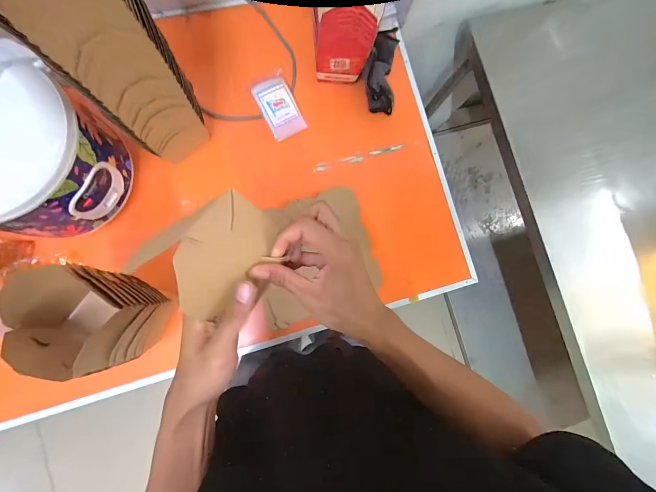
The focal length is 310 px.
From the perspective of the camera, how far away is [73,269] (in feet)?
1.23

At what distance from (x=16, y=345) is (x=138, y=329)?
0.13 meters

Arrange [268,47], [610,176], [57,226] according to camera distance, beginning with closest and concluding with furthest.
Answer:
[57,226] → [268,47] → [610,176]

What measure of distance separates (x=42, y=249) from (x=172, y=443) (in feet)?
1.79

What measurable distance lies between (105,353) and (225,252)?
272 millimetres

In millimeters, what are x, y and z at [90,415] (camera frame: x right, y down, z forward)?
(-1069, 764, 1391)

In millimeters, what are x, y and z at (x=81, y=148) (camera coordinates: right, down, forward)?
(-371, -147, 467)

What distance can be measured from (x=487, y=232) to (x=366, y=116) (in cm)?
98.0

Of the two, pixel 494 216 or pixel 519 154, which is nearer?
pixel 519 154

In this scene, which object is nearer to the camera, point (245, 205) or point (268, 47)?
point (245, 205)

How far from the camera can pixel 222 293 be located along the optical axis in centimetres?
28.8

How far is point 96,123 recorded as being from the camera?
0.53 m

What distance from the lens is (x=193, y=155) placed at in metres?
0.68

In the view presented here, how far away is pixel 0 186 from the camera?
45.7 centimetres

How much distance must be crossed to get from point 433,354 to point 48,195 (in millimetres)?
562

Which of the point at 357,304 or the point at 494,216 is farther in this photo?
the point at 494,216

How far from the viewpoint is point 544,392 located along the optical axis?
1361 mm

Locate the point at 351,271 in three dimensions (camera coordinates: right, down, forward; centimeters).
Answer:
(2.4, 2.5, 30.4)

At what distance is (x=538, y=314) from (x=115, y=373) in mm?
1762

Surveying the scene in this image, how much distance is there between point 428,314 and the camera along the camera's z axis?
153.7cm

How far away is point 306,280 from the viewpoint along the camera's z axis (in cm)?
31.0

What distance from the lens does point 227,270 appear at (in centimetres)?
28.6

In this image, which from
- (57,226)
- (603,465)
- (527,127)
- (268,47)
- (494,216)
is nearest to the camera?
(603,465)
